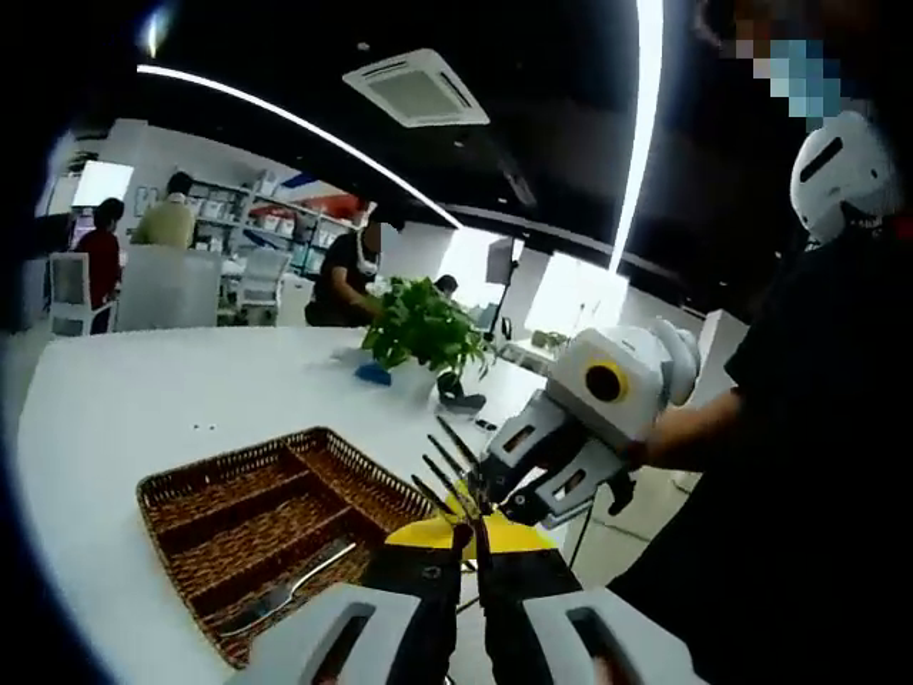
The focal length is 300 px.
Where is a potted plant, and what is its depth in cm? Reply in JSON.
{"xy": [422, 336], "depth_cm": 78.8}
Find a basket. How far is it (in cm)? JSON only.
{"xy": [238, 520], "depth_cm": 23.9}
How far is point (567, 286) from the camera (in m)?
4.434
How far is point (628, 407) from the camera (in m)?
0.157
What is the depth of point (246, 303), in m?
1.823
